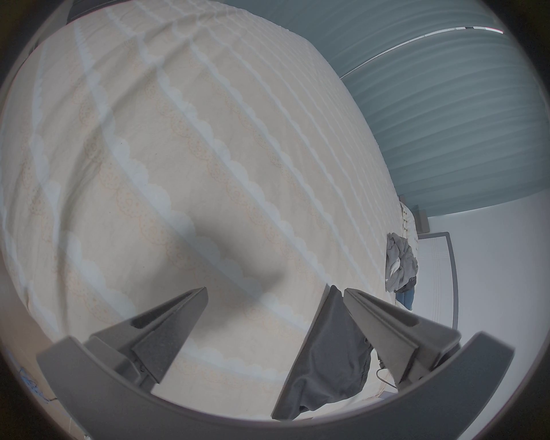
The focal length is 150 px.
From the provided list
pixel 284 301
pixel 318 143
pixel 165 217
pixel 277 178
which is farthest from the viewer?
pixel 318 143

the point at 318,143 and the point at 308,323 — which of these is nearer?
the point at 308,323

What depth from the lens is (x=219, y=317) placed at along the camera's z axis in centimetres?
11.3

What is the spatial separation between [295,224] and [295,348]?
0.550 feet

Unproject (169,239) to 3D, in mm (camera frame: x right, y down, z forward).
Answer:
(-81, 16, 101)

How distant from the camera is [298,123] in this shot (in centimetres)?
23.5

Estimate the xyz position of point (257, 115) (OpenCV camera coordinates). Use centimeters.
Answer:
(-2.2, -14.3, 17.7)

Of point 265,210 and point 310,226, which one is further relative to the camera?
point 310,226

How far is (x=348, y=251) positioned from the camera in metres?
0.273

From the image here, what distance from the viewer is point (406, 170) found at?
3.683 feet

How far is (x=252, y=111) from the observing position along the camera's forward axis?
17.3cm

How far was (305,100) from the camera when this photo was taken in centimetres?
27.3

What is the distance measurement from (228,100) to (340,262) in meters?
0.301

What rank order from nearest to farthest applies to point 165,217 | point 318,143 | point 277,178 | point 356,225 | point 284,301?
1. point 165,217
2. point 284,301
3. point 277,178
4. point 318,143
5. point 356,225

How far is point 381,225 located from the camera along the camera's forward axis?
47.2 centimetres

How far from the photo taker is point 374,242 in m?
0.390

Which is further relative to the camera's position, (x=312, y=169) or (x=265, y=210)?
(x=312, y=169)

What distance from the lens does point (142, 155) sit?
0.092m

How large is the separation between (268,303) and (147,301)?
114 millimetres

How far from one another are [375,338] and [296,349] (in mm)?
157

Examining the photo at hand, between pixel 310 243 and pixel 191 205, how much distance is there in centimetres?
15.6

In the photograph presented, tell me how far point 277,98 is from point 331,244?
10.40 inches

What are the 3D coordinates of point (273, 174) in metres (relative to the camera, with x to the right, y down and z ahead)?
(0.000, -0.057, 0.179)
